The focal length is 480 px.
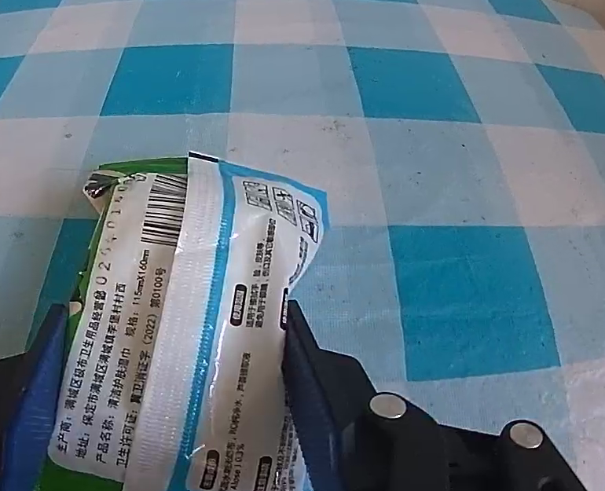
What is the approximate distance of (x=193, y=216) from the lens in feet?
0.384

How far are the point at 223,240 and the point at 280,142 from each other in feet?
0.264

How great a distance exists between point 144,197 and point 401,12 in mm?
211

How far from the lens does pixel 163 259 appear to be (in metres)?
0.111

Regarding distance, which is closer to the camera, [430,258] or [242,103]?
[430,258]

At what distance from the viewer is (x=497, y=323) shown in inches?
5.85

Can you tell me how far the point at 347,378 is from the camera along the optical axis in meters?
0.094

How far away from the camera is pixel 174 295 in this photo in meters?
0.107

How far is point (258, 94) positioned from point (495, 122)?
0.110 metres

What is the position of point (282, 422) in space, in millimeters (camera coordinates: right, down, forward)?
(-3, 40, 105)

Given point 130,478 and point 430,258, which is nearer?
point 130,478

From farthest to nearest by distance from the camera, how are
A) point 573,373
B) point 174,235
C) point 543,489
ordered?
point 573,373
point 174,235
point 543,489

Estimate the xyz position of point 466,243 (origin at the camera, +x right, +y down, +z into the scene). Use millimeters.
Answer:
(59, 1, 165)

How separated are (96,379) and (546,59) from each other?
27.8 centimetres

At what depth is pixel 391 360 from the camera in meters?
0.139

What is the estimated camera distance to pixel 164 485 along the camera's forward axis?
0.308ft

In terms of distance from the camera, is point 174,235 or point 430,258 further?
point 430,258

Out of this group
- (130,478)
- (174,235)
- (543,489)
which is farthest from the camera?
(174,235)

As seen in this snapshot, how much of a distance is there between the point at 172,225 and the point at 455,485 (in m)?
0.086

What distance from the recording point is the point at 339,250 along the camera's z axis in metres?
0.159

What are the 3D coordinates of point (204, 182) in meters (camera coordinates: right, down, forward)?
(-0.026, -0.017, 0.125)

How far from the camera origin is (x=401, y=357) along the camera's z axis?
14.0 cm

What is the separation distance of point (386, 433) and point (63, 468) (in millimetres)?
69
